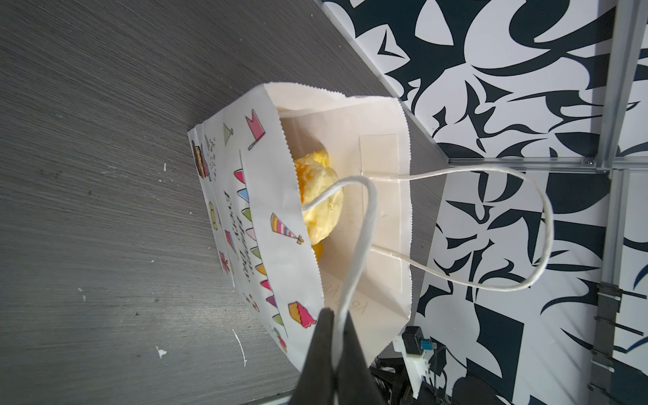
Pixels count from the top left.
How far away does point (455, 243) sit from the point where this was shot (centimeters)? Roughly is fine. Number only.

86

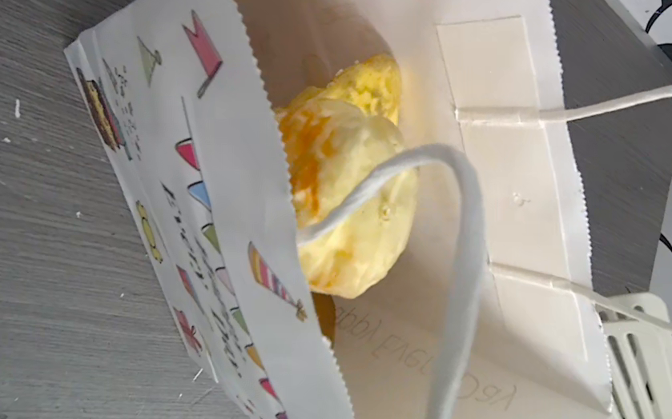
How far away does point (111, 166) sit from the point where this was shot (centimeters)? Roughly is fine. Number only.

37

